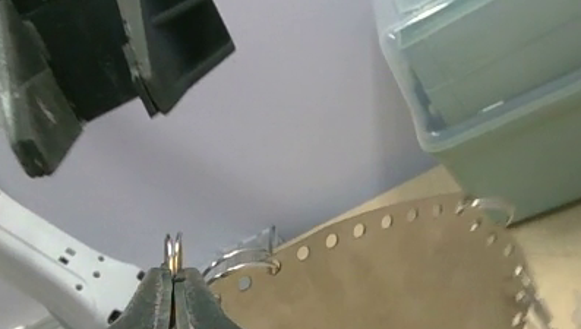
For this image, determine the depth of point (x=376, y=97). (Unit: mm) Its depth is about 760 millimetres.
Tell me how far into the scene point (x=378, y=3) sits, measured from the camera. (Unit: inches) Depth: 24.5 inches.
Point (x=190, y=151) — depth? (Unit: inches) About 31.1 inches from the camera.
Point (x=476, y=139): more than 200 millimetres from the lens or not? Yep
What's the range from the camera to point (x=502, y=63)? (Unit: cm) 53.1 centimetres from the camera.
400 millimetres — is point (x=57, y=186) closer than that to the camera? Nope
